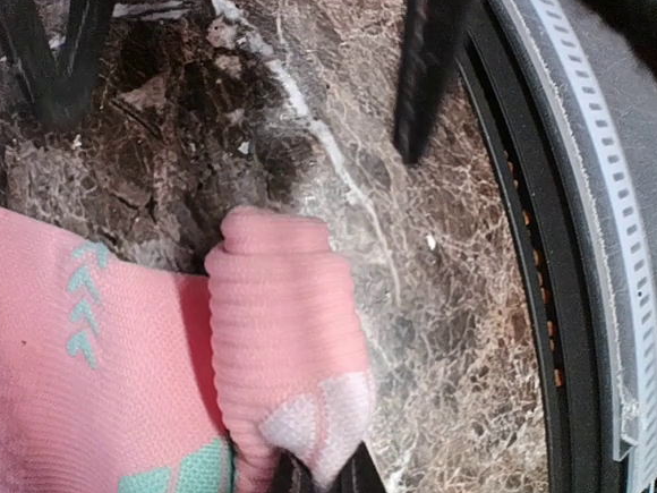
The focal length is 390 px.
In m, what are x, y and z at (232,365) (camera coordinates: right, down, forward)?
(-0.020, 0.025, 0.079)

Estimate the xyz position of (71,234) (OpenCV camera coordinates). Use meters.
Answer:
(-0.071, -0.004, 0.091)

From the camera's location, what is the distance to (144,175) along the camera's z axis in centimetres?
10.5

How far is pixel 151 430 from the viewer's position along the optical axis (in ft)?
0.274

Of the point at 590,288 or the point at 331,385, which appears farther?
the point at 590,288

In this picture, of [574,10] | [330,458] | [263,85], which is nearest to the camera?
[330,458]

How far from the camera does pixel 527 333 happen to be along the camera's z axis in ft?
0.478

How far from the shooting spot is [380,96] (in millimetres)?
136

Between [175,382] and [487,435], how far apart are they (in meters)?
0.118

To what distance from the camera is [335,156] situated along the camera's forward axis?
12.6 centimetres

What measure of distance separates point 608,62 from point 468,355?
23.8cm

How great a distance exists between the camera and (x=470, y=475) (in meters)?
0.128

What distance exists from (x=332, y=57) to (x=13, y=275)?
0.415 ft

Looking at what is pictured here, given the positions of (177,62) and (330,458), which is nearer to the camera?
(330,458)

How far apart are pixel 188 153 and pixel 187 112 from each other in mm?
14

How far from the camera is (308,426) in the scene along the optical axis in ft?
0.245

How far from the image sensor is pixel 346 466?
0.076 meters

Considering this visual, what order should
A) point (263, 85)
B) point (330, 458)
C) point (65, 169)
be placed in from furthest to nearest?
point (263, 85), point (65, 169), point (330, 458)

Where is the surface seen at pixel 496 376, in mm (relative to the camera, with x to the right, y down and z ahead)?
(66, 51, 137)

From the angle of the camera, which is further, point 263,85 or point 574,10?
point 574,10

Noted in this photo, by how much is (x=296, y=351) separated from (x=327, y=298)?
13 mm

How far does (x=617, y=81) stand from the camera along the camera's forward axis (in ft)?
0.677

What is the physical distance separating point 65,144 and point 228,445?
99 millimetres
